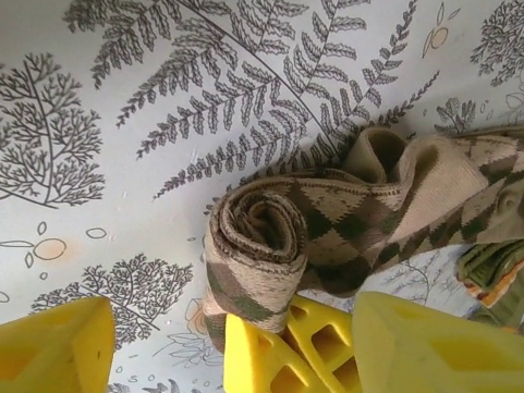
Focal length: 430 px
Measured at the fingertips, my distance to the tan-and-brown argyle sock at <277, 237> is 4.1 cm.
